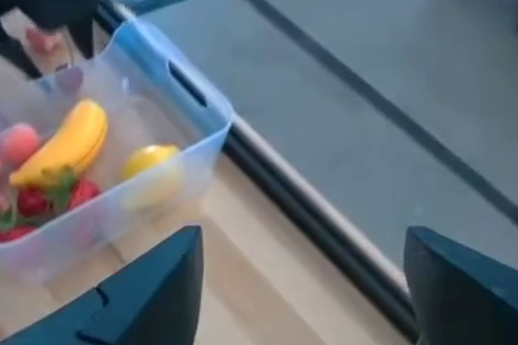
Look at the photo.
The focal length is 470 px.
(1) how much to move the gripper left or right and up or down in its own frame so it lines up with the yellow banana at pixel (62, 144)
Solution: 7.0 inches left; 2.2 inches down
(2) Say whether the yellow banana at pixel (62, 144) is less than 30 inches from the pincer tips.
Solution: yes
